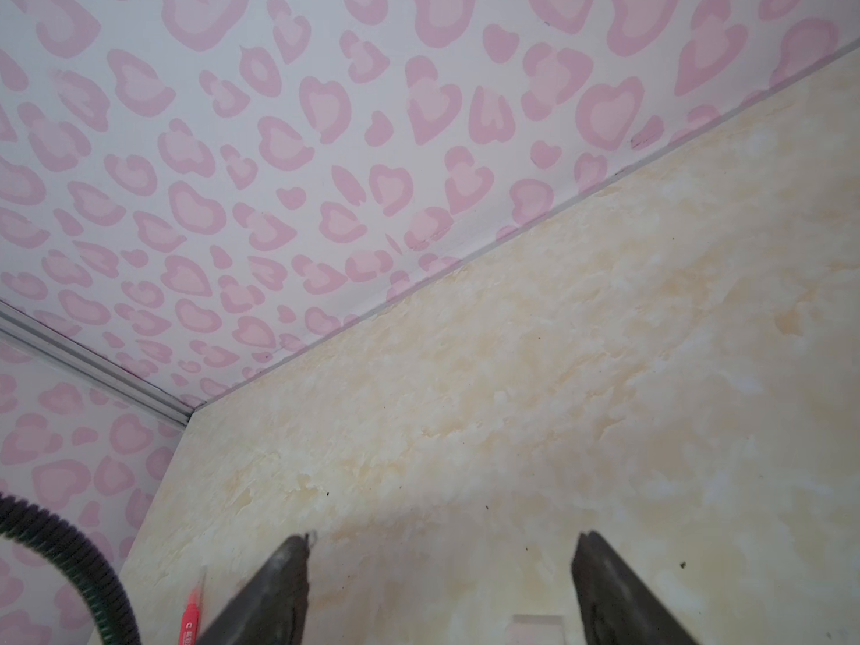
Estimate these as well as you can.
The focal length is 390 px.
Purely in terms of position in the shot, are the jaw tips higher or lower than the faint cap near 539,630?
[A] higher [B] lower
[A]
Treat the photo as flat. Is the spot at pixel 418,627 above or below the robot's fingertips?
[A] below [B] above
[A]
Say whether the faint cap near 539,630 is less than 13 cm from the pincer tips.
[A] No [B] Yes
[A]
